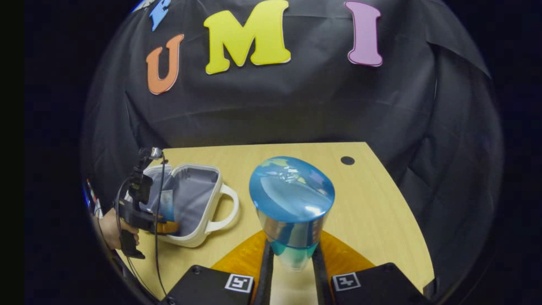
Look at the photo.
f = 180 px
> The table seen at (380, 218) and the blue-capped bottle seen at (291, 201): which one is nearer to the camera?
The blue-capped bottle.
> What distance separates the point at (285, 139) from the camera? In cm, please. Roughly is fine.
79 cm.
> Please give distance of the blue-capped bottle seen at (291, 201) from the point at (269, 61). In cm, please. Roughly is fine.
66 cm.
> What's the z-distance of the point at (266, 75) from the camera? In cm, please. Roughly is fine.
63 cm.
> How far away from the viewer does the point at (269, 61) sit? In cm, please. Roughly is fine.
60 cm.
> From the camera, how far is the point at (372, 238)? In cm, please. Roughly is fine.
35 cm.
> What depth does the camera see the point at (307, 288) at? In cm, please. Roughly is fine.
26 cm.
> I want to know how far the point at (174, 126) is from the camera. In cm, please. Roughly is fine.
80 cm.
